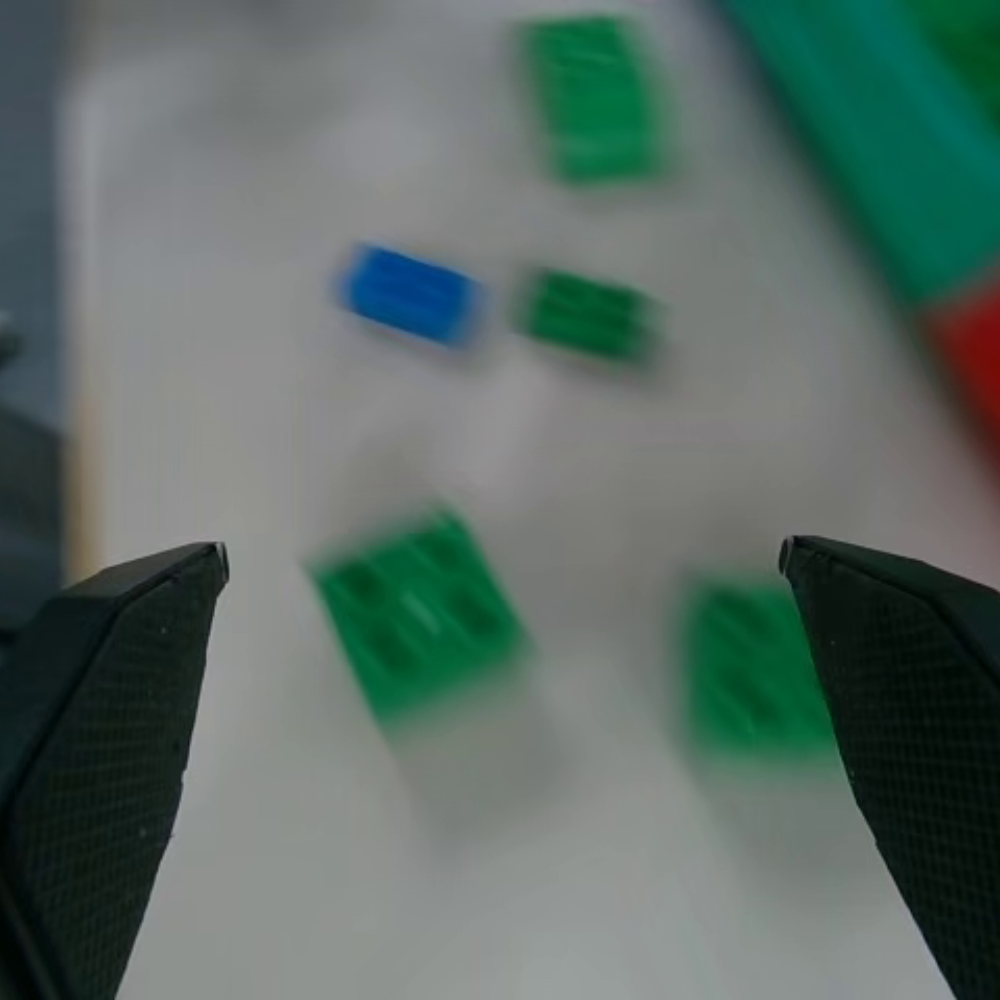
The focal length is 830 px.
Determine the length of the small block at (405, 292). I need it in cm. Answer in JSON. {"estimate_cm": 3.3}
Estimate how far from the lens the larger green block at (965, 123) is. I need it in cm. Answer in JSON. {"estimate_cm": 18.6}
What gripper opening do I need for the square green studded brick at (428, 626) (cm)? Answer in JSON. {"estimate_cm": 3.1}
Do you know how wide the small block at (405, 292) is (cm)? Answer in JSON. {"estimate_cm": 1.9}
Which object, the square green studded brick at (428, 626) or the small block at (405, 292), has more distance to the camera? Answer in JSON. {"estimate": "small block"}
